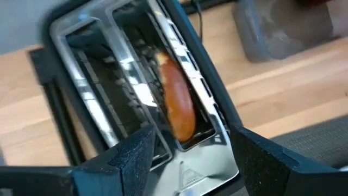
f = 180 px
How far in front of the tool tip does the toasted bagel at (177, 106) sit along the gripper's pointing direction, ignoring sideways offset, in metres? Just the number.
0.04

